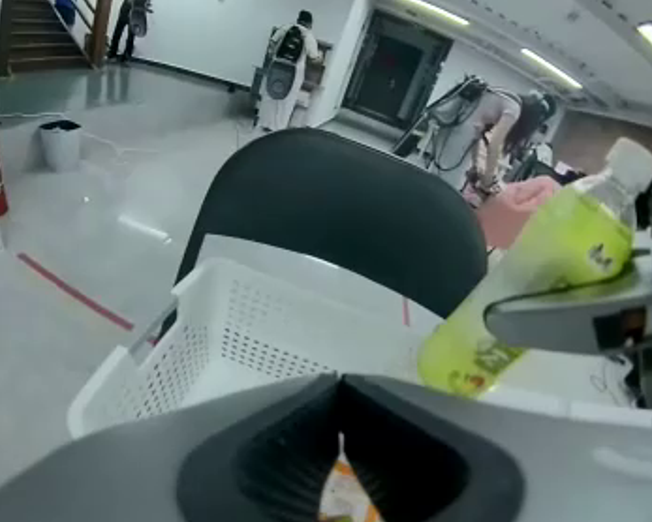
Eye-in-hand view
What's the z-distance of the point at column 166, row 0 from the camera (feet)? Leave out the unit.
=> 9.7
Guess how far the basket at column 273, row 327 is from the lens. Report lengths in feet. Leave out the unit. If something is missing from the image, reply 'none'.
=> 1.3
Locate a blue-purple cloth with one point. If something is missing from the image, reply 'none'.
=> none
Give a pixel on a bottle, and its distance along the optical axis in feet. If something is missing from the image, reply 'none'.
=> column 538, row 271, 0.5 ft
